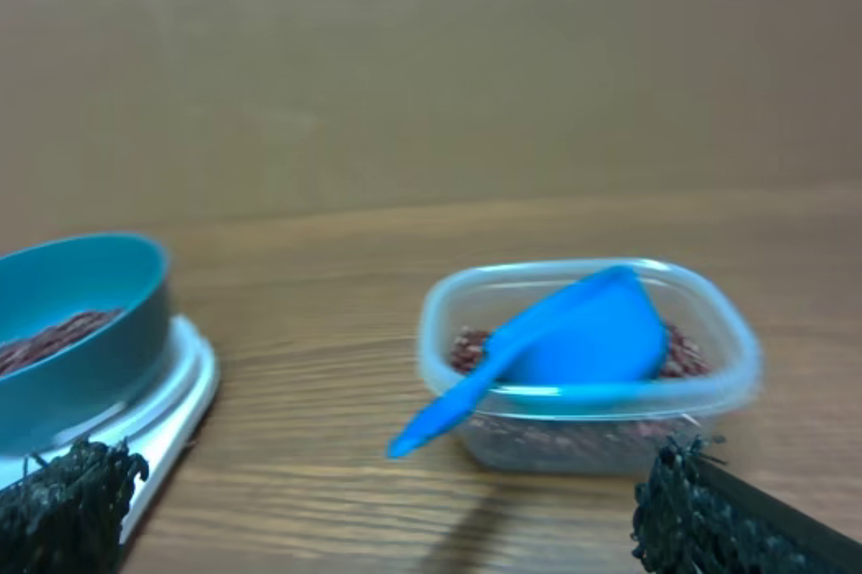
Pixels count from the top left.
For the fingertips to be even with the small blue scoop at 588,336, the arm must advance 136 mm.
The blue bowl at 97,272 appears at a camera distance of 385 mm.
In the left-right direction, the blue bowl at 97,272 is displaced from the claw by 217 mm to the left.
The lateral correction needed for the small blue scoop at 588,336 is to the right.
